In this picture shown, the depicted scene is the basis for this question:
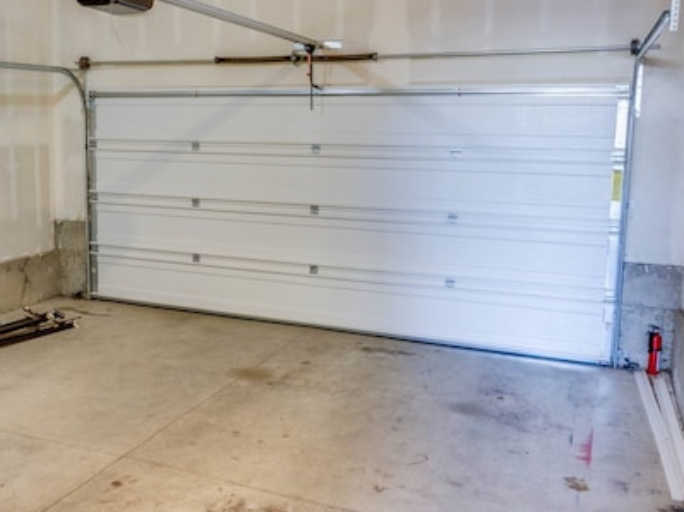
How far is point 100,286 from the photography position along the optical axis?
21.0ft

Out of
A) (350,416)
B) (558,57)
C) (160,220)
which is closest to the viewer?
(350,416)

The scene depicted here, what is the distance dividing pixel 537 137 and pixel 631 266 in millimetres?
1056

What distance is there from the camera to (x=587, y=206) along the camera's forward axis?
4.94 m

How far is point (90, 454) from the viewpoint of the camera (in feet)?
11.0

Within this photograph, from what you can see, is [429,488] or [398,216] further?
[398,216]

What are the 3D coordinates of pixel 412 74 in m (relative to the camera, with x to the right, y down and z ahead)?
(0.51, -1.34, 5.19)

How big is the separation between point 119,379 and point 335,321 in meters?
1.91

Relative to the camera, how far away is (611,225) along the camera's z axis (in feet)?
16.2

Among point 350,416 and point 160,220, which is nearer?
point 350,416

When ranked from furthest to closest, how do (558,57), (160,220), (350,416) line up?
(160,220) → (558,57) → (350,416)

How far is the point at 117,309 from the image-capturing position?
240 inches

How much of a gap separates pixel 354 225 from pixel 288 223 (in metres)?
0.55

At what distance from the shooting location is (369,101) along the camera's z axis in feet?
17.5

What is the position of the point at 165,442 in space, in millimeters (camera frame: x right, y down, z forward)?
(-892, 940, 3515)

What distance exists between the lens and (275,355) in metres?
4.99

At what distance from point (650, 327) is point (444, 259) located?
141 centimetres

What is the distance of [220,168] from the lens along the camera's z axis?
5.80 meters

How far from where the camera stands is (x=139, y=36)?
19.2 feet

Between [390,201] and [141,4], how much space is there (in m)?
2.90

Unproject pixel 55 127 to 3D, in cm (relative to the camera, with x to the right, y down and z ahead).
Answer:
(-266, -119, 624)

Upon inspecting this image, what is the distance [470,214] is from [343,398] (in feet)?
5.80

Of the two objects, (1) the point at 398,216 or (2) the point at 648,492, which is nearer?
(2) the point at 648,492
